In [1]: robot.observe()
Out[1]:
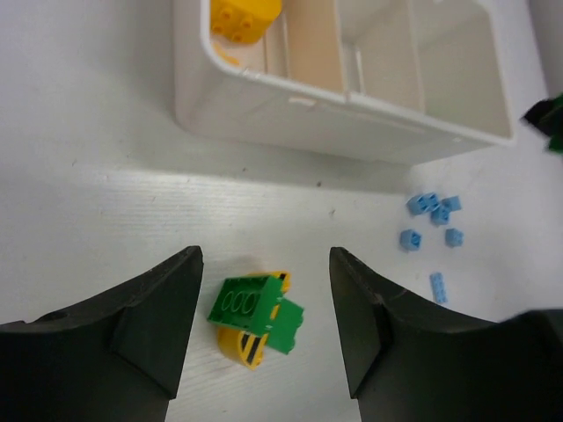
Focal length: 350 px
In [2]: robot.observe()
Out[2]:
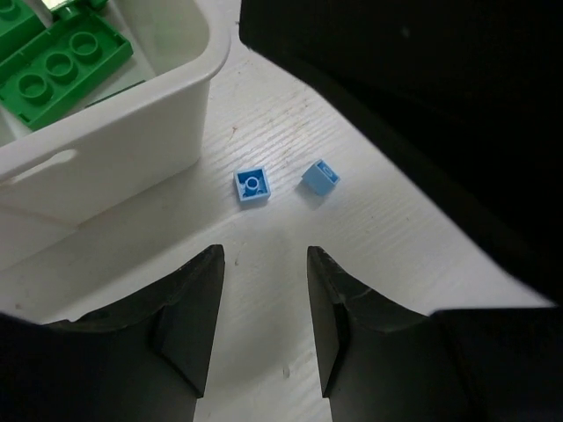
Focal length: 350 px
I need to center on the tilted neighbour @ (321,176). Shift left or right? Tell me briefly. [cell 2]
Easy: right.
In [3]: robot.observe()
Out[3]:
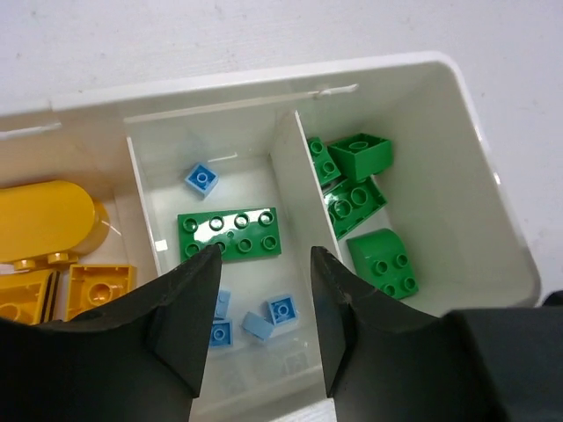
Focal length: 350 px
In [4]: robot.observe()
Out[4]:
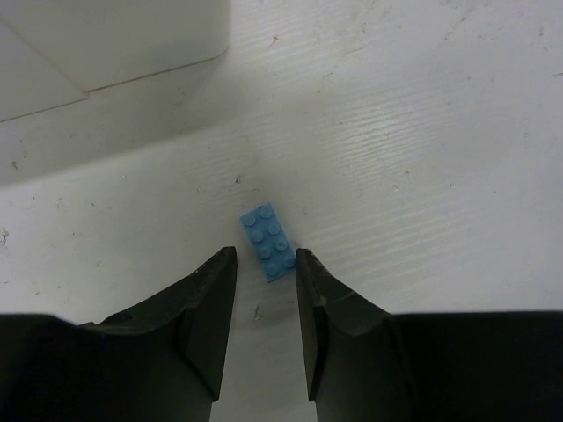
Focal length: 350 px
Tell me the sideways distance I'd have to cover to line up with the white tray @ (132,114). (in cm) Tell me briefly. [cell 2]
Best guess: 3.4 cm to the left.
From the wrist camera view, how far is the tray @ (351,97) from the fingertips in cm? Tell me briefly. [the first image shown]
About 10.3 cm from the tray @ (351,97).
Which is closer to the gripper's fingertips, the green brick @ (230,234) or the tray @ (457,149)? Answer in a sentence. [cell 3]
The green brick is nearer.
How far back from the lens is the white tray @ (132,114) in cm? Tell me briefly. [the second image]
Somewhere near 9.0 cm.
